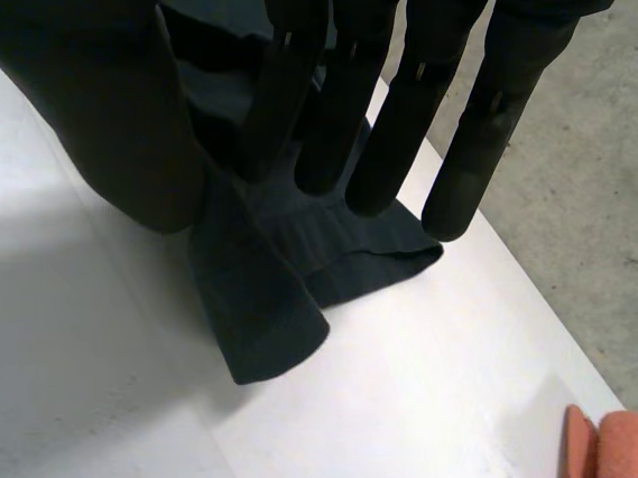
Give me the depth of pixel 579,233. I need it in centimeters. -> Depth: 56.8cm.
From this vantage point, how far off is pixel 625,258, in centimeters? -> 54.7cm, roughly.
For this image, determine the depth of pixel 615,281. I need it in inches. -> Approximately 22.0in.
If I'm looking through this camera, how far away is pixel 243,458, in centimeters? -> I'd say 14.5cm.
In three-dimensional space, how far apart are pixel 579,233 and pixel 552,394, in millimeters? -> I get 265mm.
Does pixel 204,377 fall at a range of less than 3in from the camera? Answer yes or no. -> no
